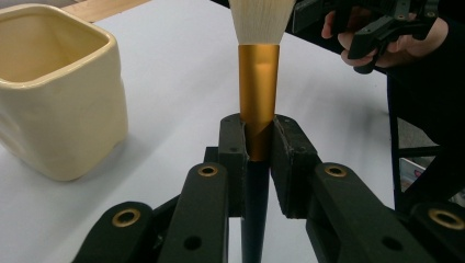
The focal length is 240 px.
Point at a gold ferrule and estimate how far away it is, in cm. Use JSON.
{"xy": [259, 56], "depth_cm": 7.7}
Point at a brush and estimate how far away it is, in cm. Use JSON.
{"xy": [260, 15], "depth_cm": 7.4}
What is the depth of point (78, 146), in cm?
18.1
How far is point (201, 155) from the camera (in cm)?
26.1
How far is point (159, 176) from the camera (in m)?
0.232
